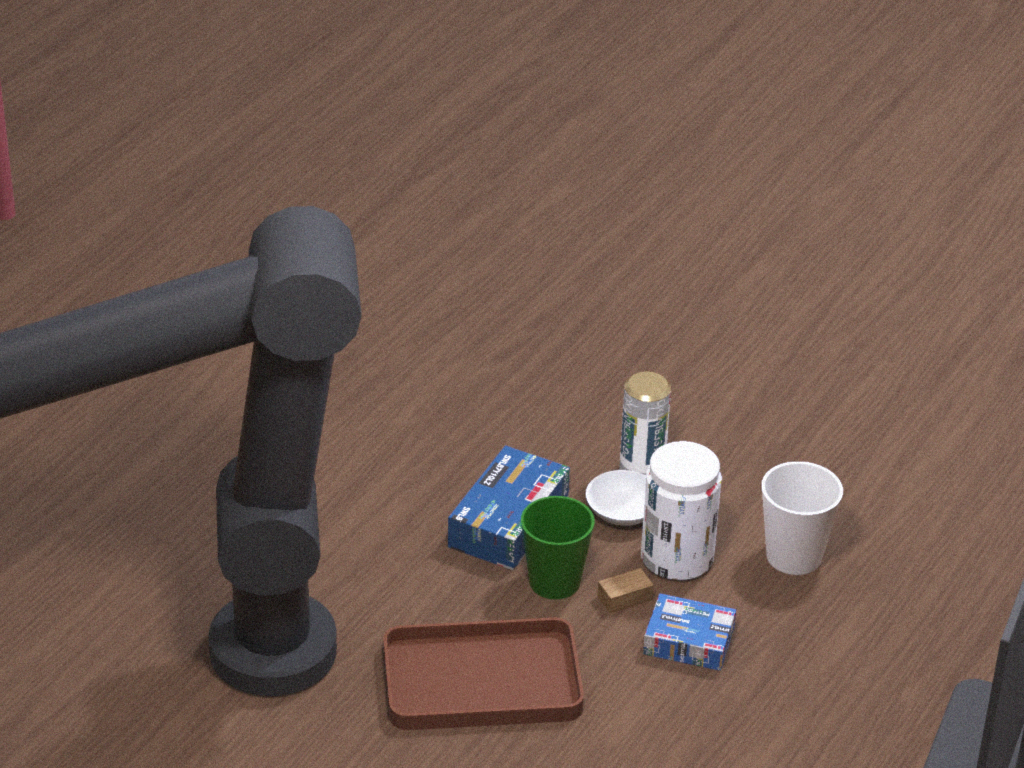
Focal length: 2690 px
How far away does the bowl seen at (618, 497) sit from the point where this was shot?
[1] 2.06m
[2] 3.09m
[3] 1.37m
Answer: 2
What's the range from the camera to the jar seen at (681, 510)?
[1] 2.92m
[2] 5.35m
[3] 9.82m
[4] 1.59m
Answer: 1
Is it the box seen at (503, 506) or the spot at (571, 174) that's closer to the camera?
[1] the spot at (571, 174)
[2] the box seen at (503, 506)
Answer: 2
